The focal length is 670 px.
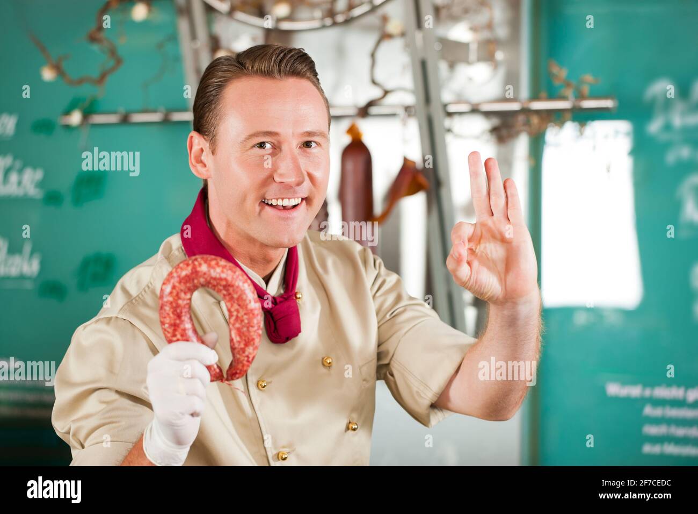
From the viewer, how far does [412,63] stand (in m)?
2.12

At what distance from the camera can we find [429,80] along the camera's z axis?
212 cm

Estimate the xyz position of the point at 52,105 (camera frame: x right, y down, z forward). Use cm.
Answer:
(-92, -47, 207)

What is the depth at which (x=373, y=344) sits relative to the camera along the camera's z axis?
160 centimetres

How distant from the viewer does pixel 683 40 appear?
212 centimetres

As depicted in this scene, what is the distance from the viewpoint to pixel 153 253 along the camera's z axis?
204 cm

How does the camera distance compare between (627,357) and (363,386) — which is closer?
(363,386)

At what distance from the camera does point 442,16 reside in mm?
2119

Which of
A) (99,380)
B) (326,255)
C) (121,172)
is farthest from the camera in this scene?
(121,172)

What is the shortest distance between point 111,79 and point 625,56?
163 cm

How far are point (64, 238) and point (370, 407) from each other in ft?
3.64

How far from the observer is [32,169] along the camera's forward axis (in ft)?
6.78

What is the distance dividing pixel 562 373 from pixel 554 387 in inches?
2.1

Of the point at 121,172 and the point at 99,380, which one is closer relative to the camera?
the point at 99,380

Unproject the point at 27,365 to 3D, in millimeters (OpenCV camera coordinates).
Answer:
(-993, 336, 2064)

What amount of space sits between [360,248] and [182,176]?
2.28 ft

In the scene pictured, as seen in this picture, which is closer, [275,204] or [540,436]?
[275,204]

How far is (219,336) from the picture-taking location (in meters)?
1.49

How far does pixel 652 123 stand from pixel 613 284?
20.8 inches

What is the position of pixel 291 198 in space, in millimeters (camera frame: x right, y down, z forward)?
(-130, -132, 1519)

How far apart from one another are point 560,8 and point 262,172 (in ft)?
4.00

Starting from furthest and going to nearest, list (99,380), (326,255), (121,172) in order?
1. (121,172)
2. (326,255)
3. (99,380)

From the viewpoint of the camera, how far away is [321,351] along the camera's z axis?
1.58m
